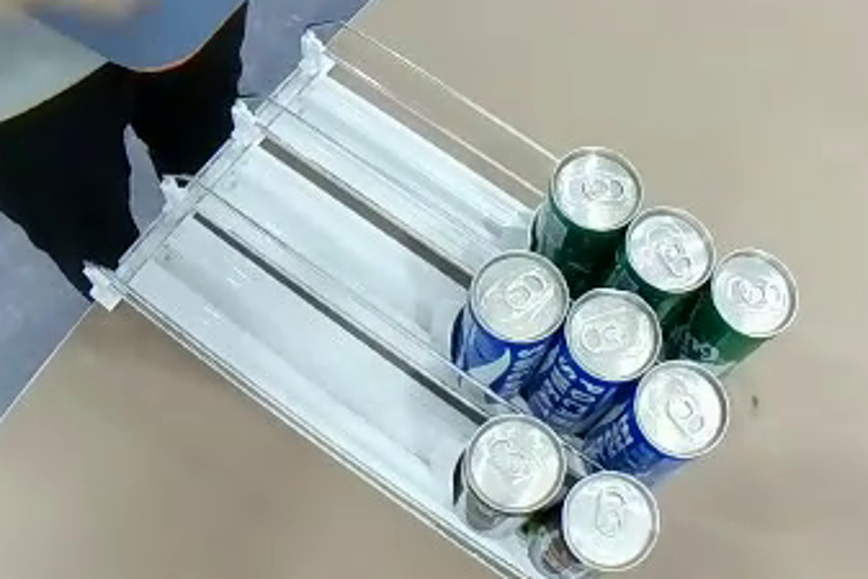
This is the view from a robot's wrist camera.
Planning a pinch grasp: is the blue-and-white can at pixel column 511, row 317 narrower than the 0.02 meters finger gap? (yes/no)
No
